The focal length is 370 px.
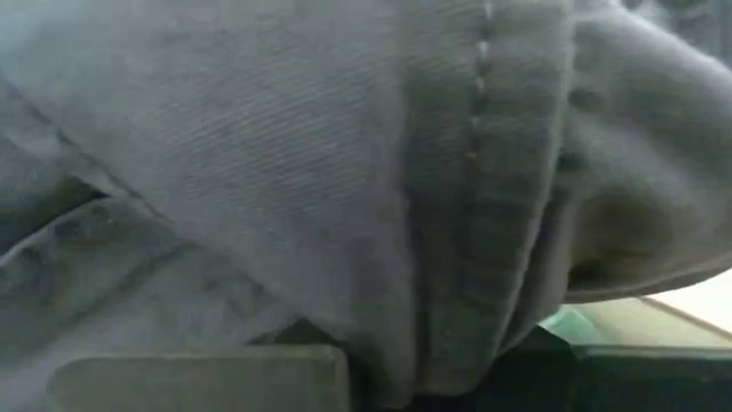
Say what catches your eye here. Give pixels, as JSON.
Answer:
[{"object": "cloth", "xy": [342, 172]}]

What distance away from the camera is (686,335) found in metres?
0.289

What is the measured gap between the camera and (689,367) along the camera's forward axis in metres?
0.035

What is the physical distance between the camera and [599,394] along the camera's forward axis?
0.118 feet

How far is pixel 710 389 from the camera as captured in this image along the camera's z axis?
3.6cm

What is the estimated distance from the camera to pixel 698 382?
0.116ft
